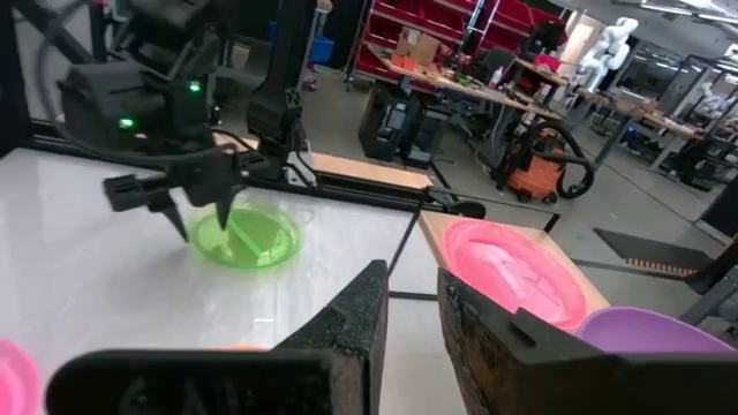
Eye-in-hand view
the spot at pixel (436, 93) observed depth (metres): 3.02
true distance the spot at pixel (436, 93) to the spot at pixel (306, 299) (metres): 2.83
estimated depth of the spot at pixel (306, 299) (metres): 0.46
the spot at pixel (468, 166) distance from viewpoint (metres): 3.39
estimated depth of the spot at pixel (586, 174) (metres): 3.38
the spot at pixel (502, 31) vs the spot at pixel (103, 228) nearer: spot at pixel (103, 228)
